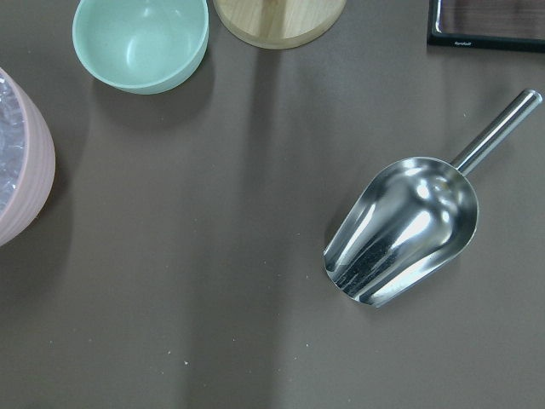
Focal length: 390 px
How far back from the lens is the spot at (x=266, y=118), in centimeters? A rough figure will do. 41cm
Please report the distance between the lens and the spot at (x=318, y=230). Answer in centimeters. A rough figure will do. 39cm
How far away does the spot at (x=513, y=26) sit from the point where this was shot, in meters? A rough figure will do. 0.40m
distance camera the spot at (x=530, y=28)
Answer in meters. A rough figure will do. 0.39m
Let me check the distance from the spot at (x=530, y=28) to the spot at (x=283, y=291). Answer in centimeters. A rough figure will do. 36cm
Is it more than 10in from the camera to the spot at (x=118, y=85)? yes
